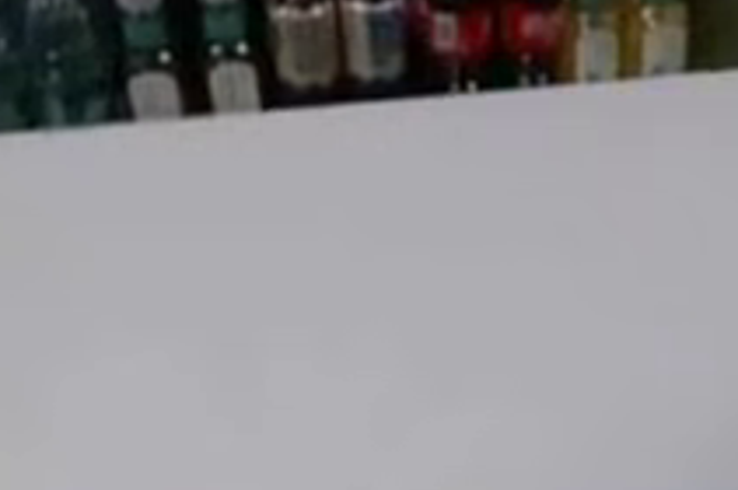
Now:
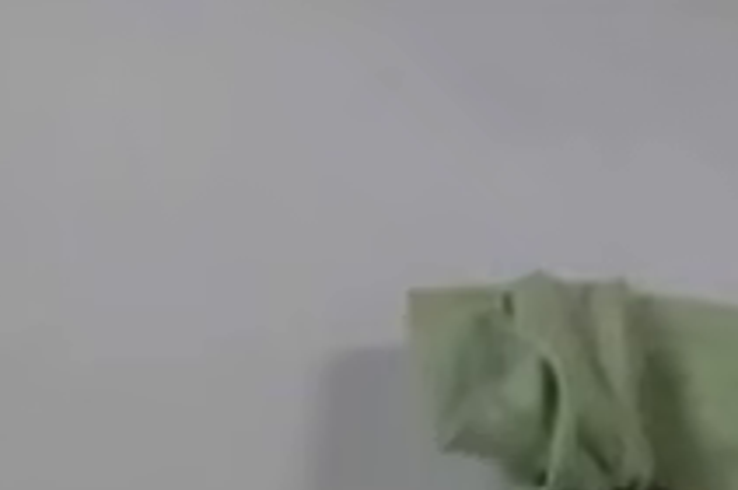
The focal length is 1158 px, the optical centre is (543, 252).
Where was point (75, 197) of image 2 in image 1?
out of view
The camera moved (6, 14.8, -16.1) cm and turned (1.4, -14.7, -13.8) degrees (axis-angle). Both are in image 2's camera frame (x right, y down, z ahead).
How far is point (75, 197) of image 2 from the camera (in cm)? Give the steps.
In image 1: out of view, so can't triangulate
Depth by eye ≈ 30.4 cm
